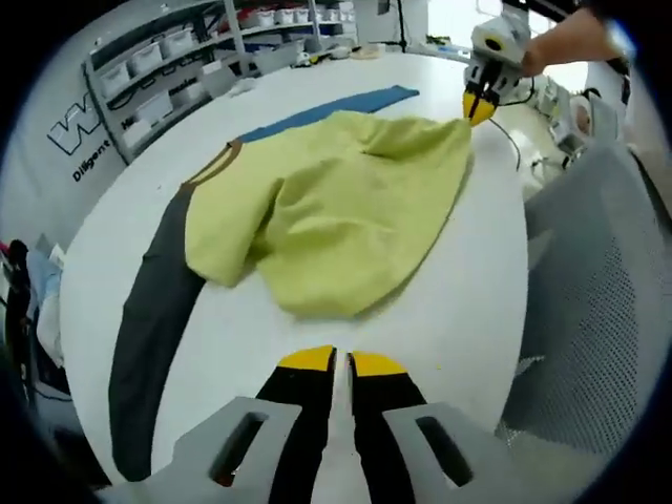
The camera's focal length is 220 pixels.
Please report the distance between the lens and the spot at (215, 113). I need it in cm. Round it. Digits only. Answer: 58
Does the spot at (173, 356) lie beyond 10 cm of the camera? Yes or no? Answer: Yes
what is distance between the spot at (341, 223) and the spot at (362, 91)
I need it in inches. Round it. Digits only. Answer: 19
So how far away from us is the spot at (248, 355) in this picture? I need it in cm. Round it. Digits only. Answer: 15
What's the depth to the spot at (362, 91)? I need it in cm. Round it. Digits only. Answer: 46
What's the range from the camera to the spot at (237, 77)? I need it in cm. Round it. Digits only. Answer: 161
